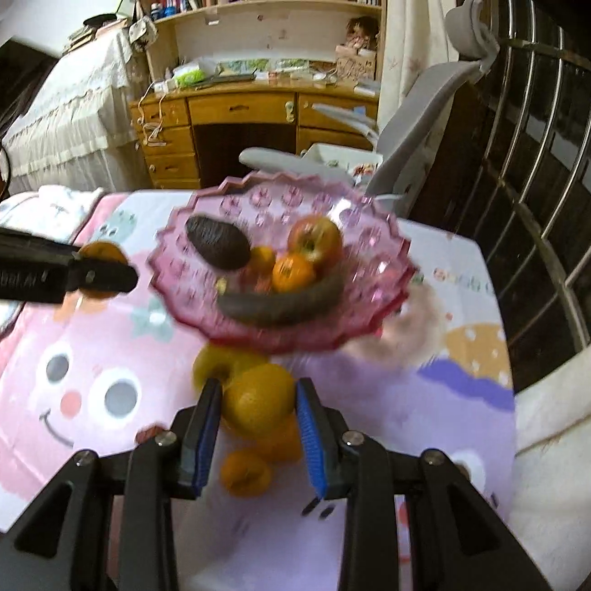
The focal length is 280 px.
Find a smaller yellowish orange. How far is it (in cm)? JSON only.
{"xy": [259, 402], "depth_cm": 10.8}
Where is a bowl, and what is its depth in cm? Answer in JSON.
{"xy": [379, 254], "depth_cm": 28.3}
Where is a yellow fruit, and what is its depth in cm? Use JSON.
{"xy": [213, 366], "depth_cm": 21.0}
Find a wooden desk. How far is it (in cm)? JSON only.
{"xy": [238, 113], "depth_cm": 96.4}
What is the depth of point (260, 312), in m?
0.242
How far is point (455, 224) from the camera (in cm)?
69.5
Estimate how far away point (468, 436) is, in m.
0.201
